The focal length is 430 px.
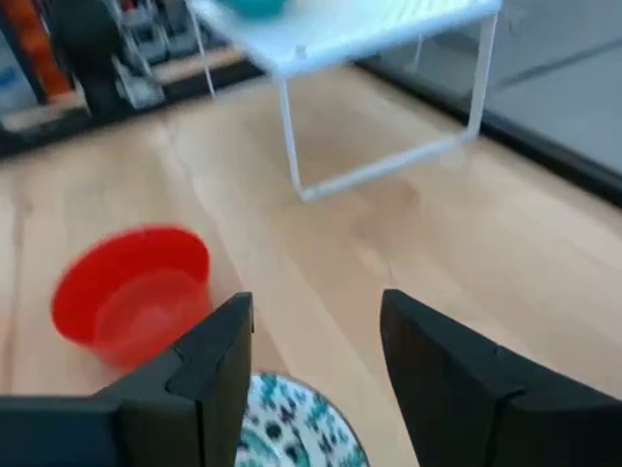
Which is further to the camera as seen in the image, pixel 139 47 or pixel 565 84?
pixel 565 84

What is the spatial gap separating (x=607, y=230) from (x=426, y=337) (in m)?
0.346

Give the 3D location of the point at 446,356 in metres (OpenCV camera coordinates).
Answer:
(0.022, 0.020, 0.074)

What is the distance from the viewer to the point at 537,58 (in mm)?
2708

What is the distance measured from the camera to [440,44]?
3041 mm

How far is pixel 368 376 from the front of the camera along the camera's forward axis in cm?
27.8

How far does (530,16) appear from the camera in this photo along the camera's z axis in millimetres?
3189

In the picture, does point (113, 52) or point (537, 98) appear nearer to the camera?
point (113, 52)

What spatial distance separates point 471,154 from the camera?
0.458 m

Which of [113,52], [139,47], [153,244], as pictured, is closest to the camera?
[153,244]

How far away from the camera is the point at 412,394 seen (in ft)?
0.287

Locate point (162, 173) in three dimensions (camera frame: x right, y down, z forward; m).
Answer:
(-0.176, -0.071, 0.496)

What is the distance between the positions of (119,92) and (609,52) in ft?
9.762

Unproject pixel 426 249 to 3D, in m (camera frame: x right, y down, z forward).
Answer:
(0.092, 0.013, 0.360)

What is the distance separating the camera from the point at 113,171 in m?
0.512

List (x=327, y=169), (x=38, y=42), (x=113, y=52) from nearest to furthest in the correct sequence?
(x=327, y=169) → (x=113, y=52) → (x=38, y=42)

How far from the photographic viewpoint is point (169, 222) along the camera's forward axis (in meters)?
0.422

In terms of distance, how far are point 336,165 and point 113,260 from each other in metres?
0.246

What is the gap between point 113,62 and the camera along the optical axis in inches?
22.87

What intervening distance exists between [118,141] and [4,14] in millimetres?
2358

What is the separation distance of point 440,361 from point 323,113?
0.521 m

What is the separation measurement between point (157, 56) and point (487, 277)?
7.418 feet

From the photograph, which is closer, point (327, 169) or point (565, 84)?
point (327, 169)
